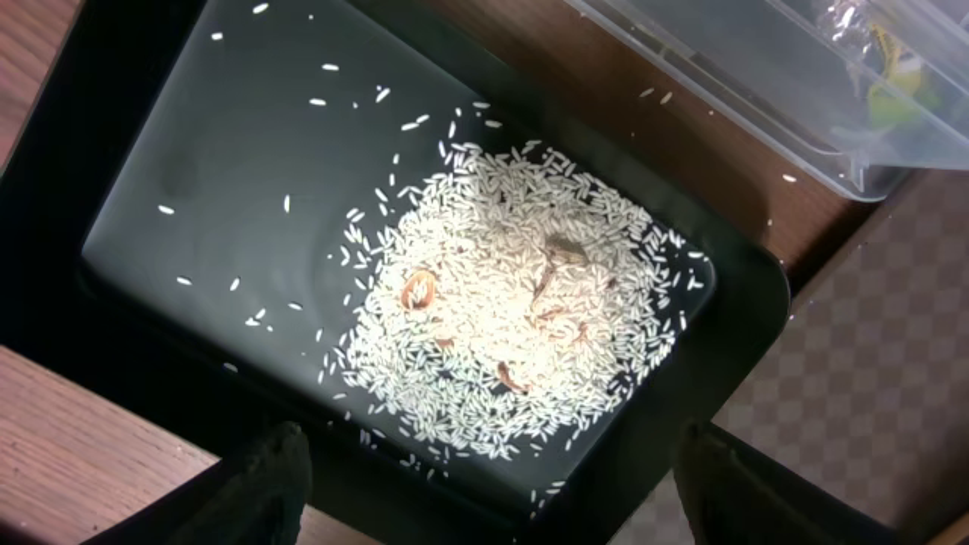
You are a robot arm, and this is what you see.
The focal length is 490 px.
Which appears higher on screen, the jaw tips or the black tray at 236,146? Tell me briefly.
The black tray at 236,146 is higher in the photo.
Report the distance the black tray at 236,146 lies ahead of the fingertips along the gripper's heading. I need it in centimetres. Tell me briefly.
Roughly 13.7 centimeters ahead of the tips.
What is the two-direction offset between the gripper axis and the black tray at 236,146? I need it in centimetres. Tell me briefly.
Go 10.5 centimeters left and 3.0 centimeters up.
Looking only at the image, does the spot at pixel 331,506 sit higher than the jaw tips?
No.
